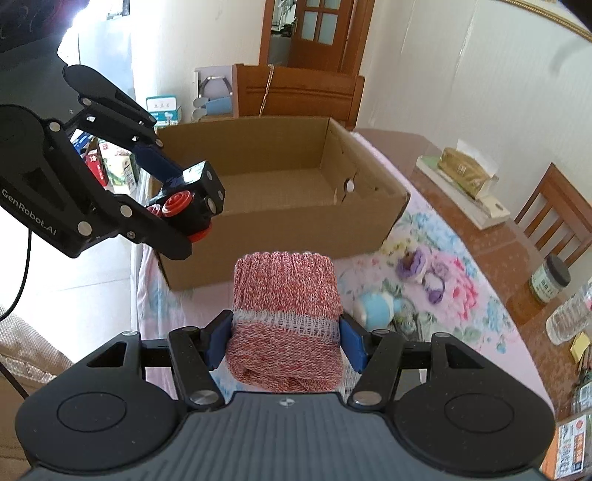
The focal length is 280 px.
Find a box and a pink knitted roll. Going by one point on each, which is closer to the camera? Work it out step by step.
Box: pixel (284, 171), depth ≈ 47.9 cm
Pink knitted roll: pixel (284, 341), depth ≈ 12.8 cm
Comparison: 12.8 < 47.9
Closer to the camera: pink knitted roll
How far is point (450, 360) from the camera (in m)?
0.076
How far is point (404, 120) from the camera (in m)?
1.603
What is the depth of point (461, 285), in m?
0.361
